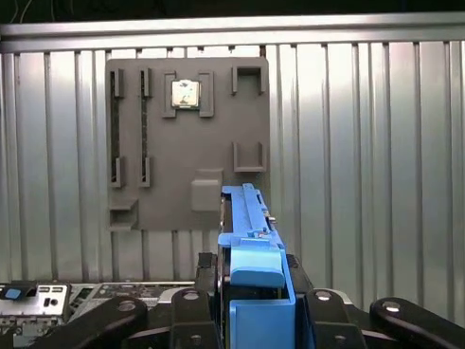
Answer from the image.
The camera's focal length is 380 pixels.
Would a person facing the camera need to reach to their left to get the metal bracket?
No.
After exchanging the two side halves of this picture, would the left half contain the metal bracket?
No.
